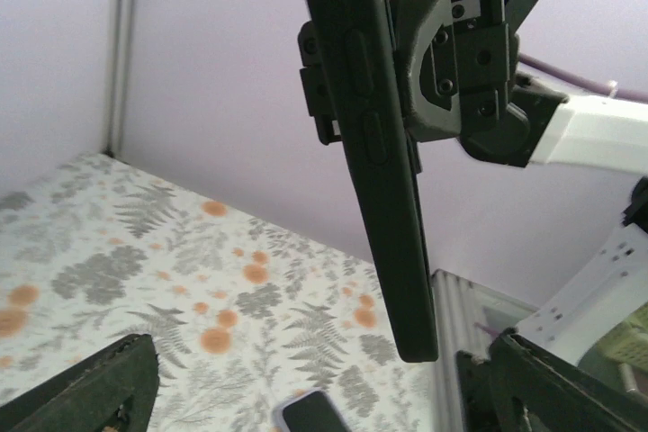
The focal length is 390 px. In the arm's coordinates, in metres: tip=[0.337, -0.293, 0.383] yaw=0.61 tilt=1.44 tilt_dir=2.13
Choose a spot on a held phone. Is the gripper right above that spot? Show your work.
Held phone: pixel (384, 180)
Going straight down, the gripper lands: below the picture
Error right in the picture ≈ -0.002 m
Error up in the picture ≈ 0.013 m
Picture right, in the arm's axes = (cos(yaw), sin(yaw)) = (cos(0.61), sin(0.61)) = (0.820, 0.573)
Picture up, in the arm's axes = (-sin(yaw), cos(yaw)) = (-0.573, 0.820)
Move = error right * picture right + error up * picture up = -0.002 * (0.820, 0.573) + 0.013 * (-0.573, 0.820) = (-0.009, 0.010) m
Goal = tip + move = (0.337, -0.293) + (-0.009, 0.010) = (0.328, -0.283) m
Length of the move = sqrt((-0.009)^2 + 0.010^2) = 0.013 m
Lined up (within 0.02 m)? 0.013 < 0.02, so yes
